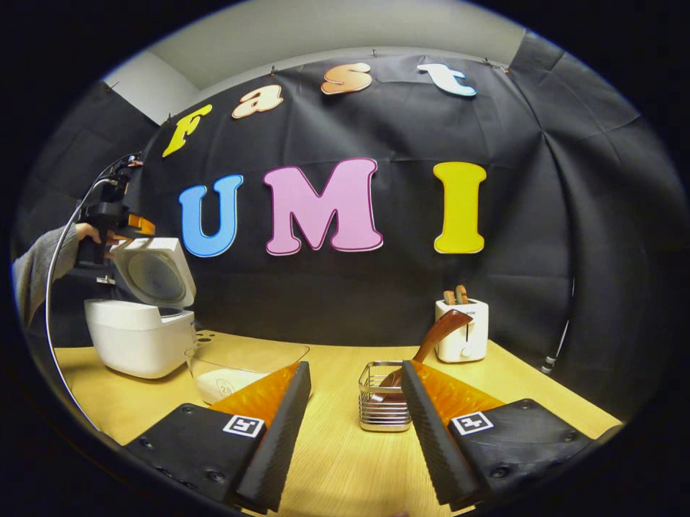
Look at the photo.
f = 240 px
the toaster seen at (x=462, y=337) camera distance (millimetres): 482
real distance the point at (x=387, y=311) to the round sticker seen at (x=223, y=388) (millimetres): 549
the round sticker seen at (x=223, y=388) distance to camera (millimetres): 260
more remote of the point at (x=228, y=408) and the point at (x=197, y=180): point at (x=197, y=180)
